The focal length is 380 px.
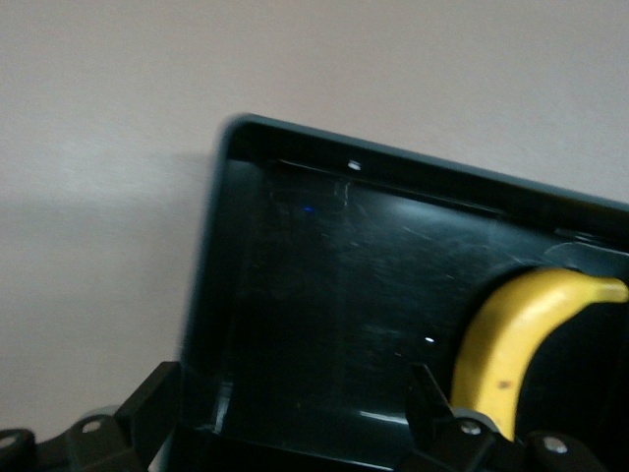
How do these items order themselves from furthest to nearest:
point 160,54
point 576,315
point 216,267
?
point 576,315 > point 160,54 > point 216,267

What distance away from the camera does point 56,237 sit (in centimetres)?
28.1

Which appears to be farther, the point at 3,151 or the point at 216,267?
the point at 3,151

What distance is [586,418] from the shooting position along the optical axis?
0.297m

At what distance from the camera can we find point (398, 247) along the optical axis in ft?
0.925

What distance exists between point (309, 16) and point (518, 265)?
0.236m

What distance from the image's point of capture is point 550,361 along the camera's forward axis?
291 millimetres

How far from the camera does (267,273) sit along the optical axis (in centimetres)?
28.4

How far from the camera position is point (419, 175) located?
219 millimetres

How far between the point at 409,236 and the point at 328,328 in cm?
9.2

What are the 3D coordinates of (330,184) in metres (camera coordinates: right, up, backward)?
(0.009, 0.040, -0.277)

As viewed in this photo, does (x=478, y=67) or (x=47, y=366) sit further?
(x=47, y=366)

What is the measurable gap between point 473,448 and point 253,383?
0.735ft

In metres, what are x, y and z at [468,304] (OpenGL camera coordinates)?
(0.114, -0.048, -0.287)

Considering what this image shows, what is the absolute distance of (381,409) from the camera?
0.296m

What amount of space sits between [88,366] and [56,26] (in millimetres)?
249

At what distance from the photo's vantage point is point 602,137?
27.5cm

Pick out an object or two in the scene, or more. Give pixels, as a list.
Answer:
- box wall (211, 285)
